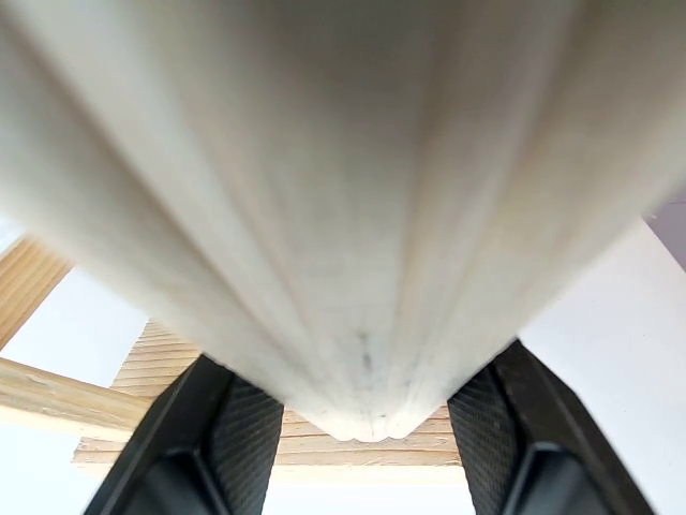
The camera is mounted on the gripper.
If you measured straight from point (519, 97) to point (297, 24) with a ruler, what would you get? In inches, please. Approximately 1 in.
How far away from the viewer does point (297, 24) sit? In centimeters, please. Approximately 3 cm.
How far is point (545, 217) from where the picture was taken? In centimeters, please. Approximately 4 cm.
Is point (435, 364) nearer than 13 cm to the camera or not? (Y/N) Y.
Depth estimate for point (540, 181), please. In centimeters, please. Approximately 4 cm.
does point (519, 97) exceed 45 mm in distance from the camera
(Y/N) N.
